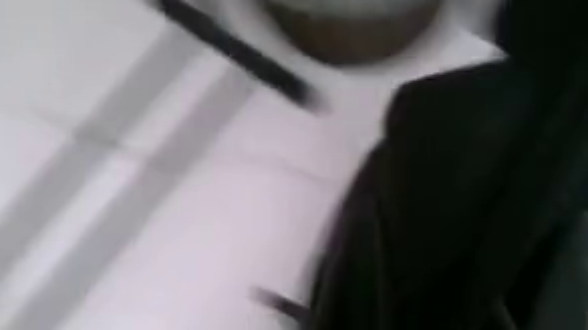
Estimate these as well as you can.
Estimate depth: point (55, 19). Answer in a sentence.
The distance from the camera to point (55, 19) is 131 cm.

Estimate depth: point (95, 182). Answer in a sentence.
The distance from the camera to point (95, 182) is 115 cm.

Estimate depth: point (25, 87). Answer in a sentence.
The distance from the camera to point (25, 87) is 126 cm.

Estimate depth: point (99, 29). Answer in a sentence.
The distance from the camera to point (99, 29) is 128 cm.

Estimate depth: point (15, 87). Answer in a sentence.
The distance from the camera to point (15, 87) is 126 cm.

